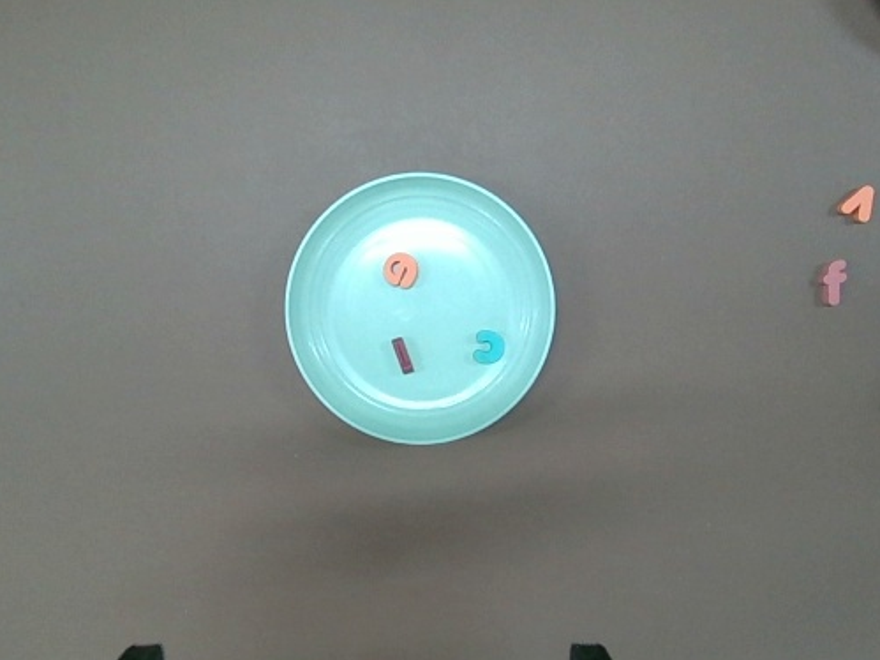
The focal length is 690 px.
Operator: Hey, how wide's the green plate @ (425, 359), in cm?
Robot: Approx. 19.6 cm
Operator: For this image, determine the depth of the green plate @ (425, 359). I need it in cm.
Robot: Approx. 52.4 cm
